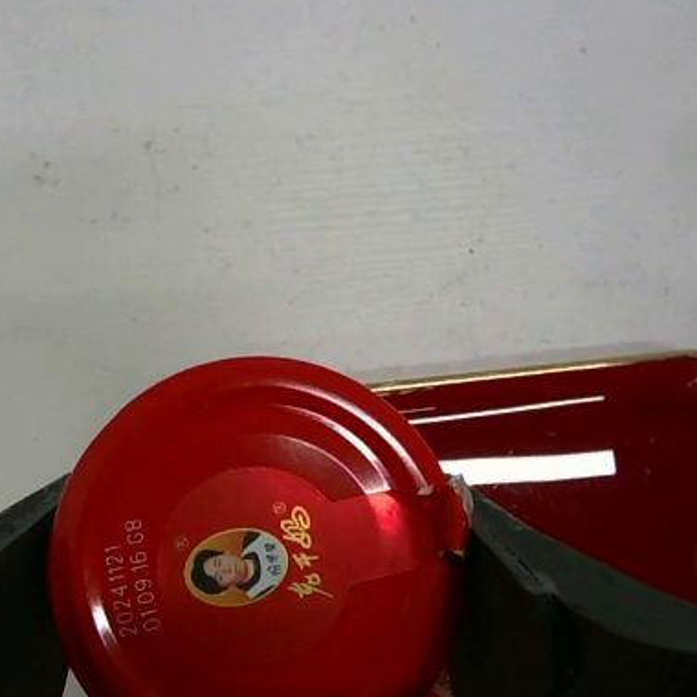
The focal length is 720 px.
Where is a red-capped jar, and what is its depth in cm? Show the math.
Location: (261, 525)
Edge pixels: (51, 547), (456, 591)
Apparent span = √((456 − 51)² + (591 − 547)²) = 407 px
Physical span ≈ 6.3 cm
Depth = focal length × physical span / apparent span = 720 × 6.3 / 407 = 11.1 cm
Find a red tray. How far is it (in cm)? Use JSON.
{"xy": [655, 461], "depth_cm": 26.2}
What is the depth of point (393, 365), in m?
0.27
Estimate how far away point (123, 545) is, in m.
0.11
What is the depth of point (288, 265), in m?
0.27
